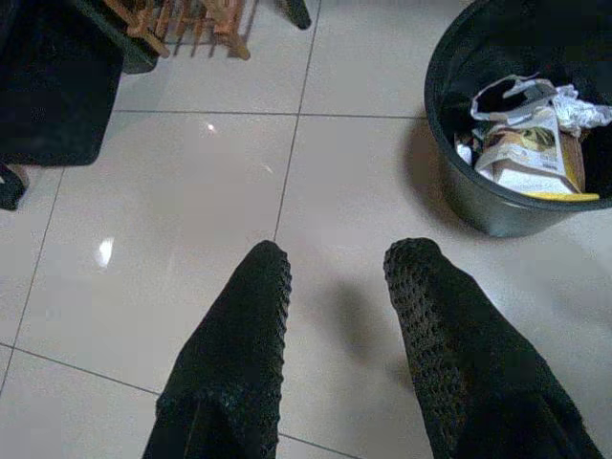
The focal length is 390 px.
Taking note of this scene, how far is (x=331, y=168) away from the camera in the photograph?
2.265 ft

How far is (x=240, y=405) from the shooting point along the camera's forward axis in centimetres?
5.8

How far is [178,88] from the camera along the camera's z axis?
32.28 inches

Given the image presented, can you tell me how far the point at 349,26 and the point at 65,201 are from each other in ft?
2.336

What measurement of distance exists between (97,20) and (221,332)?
33.20 inches

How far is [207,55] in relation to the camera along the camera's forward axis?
0.811m

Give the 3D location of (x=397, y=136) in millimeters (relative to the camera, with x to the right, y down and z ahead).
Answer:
(154, -160, 663)

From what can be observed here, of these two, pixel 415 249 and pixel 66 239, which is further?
pixel 66 239

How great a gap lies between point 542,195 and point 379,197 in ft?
0.889

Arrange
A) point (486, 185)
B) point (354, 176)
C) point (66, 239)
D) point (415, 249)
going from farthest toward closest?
point (66, 239) → point (354, 176) → point (486, 185) → point (415, 249)

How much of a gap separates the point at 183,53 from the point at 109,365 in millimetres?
662

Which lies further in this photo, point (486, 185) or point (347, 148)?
point (347, 148)

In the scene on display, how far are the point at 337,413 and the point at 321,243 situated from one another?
0.889 ft

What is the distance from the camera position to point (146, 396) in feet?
2.386

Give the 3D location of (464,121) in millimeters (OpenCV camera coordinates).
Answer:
(227, -157, 561)

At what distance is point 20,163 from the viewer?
2.853 feet

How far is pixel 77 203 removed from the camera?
0.854m

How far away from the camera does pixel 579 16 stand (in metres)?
0.422

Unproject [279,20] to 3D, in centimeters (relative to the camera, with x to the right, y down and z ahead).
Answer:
(-5.5, -42.1, 77.8)

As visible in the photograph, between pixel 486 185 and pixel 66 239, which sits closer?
pixel 486 185

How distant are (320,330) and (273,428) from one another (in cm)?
58.1

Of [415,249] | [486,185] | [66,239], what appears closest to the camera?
[415,249]

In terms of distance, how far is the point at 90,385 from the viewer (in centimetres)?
77.2
